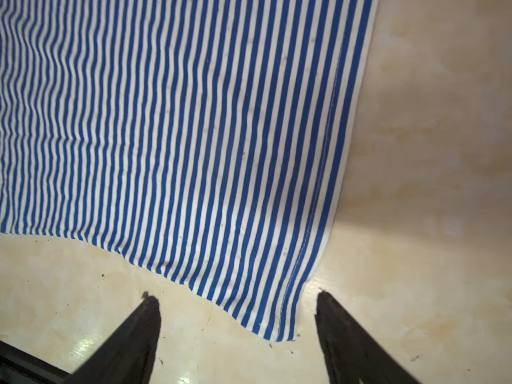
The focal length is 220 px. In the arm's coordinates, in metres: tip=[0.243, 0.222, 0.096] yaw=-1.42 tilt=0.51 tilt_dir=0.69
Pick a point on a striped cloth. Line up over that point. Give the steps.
Striped cloth: at (153, 124)
Spot straight below the gripper: (263, 246)
Offset right in the picture ~ -0.097 m
Offset up in the picture ~ 0.096 m
Picture right, in the arm's axes = (cos(yaw), sin(yaw)) = (cos(-1.42), sin(-1.42)) = (0.150, -0.989)
Picture up, in the arm's axes = (-sin(yaw), cos(yaw)) = (0.989, 0.150)
Move = offset right * picture right + offset up * picture up = -0.097 * (0.150, -0.989) + 0.096 * (0.989, 0.150) = (0.080, 0.110) m
New position = tip + move = (0.243, 0.222) + (0.080, 0.110) = (0.323, 0.332) m
Length of the move = sqrt(0.080**2 + 0.110**2) = 0.136 m
Already lined up (within 0.02 m)? 0.136 >= 0.02, so no
